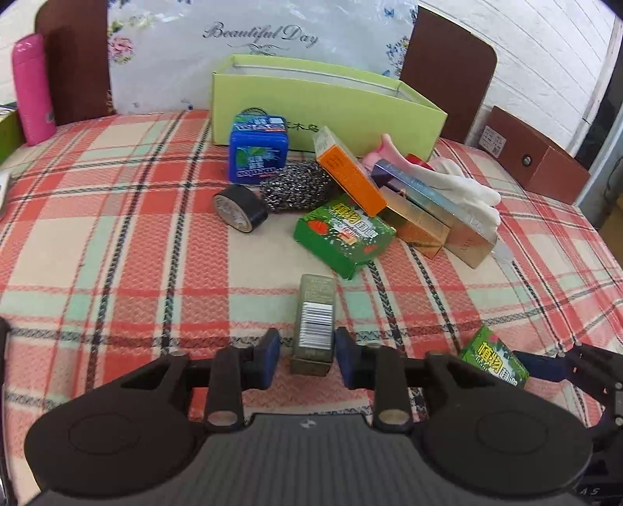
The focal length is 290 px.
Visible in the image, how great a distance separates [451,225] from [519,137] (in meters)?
0.398

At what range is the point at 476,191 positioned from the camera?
0.267 m

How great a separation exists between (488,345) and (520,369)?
3.7cm

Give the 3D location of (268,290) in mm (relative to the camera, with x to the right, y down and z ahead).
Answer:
(-27, 19, 198)

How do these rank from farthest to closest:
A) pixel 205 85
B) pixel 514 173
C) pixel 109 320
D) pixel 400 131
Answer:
pixel 514 173, pixel 205 85, pixel 400 131, pixel 109 320

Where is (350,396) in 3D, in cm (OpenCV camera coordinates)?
(2.5, 7.9, 15.7)

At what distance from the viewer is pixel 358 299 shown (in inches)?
8.12

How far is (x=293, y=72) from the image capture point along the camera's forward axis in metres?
0.372

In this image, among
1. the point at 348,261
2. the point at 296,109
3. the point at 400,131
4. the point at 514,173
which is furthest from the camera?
the point at 514,173

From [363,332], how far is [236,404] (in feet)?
0.447

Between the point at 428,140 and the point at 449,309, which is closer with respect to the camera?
the point at 449,309

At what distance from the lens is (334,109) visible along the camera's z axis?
285 millimetres

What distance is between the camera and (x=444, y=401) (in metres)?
0.066

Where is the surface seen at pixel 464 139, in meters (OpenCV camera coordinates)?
(0.341, -0.270, 0.522)

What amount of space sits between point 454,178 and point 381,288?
0.154 m

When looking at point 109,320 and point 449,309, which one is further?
point 449,309

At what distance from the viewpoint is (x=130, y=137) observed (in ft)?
0.990

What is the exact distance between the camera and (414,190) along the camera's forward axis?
26.2 centimetres

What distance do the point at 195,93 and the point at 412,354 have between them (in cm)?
45.9

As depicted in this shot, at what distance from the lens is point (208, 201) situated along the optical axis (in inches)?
9.68

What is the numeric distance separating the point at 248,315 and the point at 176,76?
0.398 m

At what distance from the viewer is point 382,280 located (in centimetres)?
22.4

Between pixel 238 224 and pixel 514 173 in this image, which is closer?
pixel 238 224
